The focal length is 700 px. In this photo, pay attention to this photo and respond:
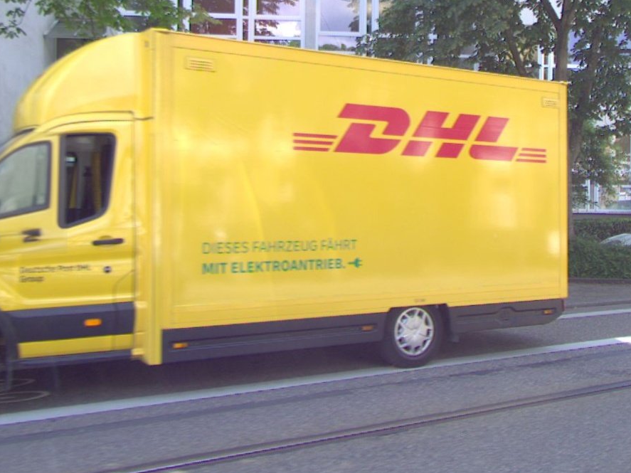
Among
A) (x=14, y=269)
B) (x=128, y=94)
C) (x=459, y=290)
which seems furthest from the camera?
(x=459, y=290)

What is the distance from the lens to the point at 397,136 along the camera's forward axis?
652 cm

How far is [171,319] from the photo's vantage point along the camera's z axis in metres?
5.57

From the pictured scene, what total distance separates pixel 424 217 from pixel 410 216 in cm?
17

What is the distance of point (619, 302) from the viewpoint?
11235 mm

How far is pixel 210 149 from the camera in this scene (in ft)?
18.5

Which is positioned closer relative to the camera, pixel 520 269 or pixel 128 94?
pixel 128 94

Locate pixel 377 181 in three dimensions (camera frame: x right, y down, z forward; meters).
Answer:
(0.57, -0.49, 6.41)

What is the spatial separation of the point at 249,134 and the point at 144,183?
0.95 m

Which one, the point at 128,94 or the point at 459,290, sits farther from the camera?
the point at 459,290

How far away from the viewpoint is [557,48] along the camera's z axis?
51.2 feet

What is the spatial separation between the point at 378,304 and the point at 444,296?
754 mm

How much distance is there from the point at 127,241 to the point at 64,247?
0.46 metres

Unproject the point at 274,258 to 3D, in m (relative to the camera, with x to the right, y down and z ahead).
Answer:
(-0.35, 0.18, 5.99)

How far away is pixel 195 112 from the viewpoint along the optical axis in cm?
559

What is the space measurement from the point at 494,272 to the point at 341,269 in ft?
5.97

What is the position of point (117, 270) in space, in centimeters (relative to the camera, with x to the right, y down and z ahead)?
(-152, 25, 541)

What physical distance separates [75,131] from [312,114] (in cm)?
197

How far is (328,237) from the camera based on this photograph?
20.4 ft

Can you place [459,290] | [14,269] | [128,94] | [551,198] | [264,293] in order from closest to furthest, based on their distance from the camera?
[14,269] → [128,94] → [264,293] → [459,290] → [551,198]

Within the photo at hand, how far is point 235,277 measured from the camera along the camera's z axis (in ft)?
18.9

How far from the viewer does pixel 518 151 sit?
7.22 meters
